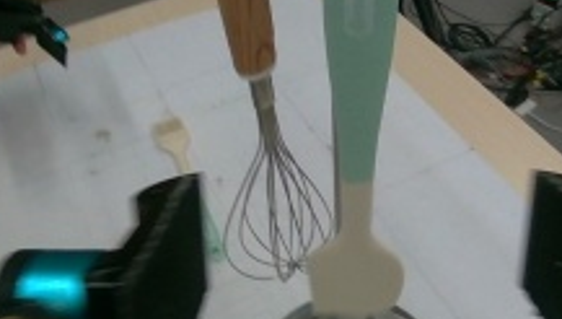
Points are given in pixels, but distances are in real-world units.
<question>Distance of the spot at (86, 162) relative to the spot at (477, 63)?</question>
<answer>1.301m</answer>
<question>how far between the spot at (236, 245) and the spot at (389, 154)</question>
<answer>0.185m</answer>
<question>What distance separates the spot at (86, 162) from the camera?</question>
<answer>0.610m</answer>
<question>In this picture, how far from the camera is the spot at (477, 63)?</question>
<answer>1.616m</answer>
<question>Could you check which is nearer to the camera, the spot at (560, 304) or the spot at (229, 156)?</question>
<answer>the spot at (560, 304)</answer>
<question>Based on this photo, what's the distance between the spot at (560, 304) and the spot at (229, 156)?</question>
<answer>0.519m</answer>
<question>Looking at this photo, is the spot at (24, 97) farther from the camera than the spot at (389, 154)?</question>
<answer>yes</answer>
